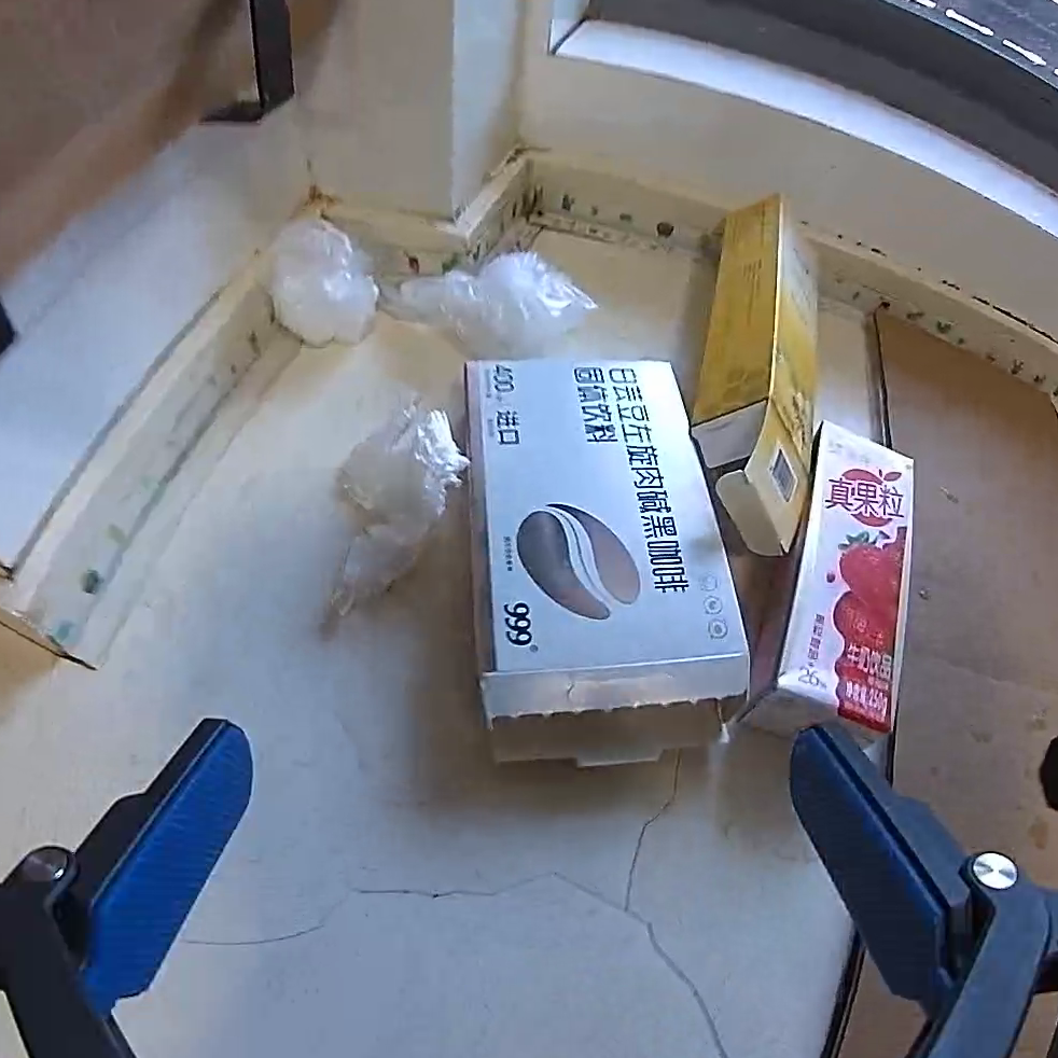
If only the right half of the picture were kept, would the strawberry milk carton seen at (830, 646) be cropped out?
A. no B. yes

A.

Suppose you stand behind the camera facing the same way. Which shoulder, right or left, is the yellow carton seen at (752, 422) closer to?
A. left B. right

B.

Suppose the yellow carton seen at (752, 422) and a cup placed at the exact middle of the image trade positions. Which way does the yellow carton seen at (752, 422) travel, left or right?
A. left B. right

A.

